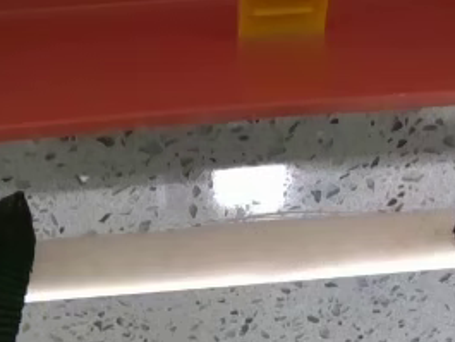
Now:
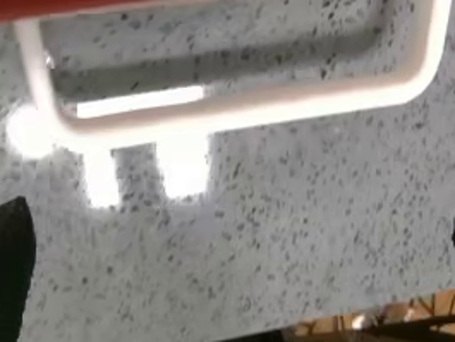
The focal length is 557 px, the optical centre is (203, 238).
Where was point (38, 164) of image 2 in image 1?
out of view
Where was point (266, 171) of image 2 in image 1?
[289, 329]
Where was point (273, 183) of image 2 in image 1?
out of view
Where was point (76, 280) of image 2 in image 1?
out of view
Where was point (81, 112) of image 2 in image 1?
hidden
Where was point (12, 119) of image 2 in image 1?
out of view
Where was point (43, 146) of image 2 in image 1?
out of view
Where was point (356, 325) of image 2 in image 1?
out of view
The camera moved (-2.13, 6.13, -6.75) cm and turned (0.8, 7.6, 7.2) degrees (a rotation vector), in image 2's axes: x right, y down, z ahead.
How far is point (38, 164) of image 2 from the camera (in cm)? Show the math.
In image 1: out of view, so can't triangulate
Depth ≈ 22.5 cm
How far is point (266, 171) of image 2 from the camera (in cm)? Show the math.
In image 1: (289, 329)
Lens distortion: small
With the camera's turn undone = (289, 329) rotated by (-0.8, -7.6, -7.2) degrees = (226, 329)
Parallax in y = 329 - 171 = 158 px
Pixels from centre = 329 - 238 = 91 px
Depth = (focal length * move down - pixels from centre * move ahead) / parallax = (557 * 6.13 - 91 * (-6.75)) / 158 = (3414.41 - (-614.25)) / 158 = 4028.66 / 158 = 25.5 cm
